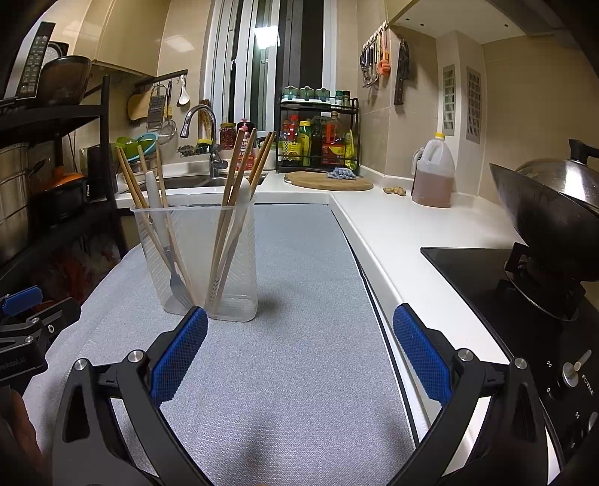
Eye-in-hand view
What's the z-distance of the spot at (380, 77) from the camera (centimetres)?
Answer: 70.9 centimetres.
Depth estimate for the spot at (232, 245), please. Report lengths in centimetres.
Answer: 24.1 centimetres.
Which has the lower depth value, the spot at (394, 100) or the spot at (219, 312)?
Answer: The spot at (219, 312).
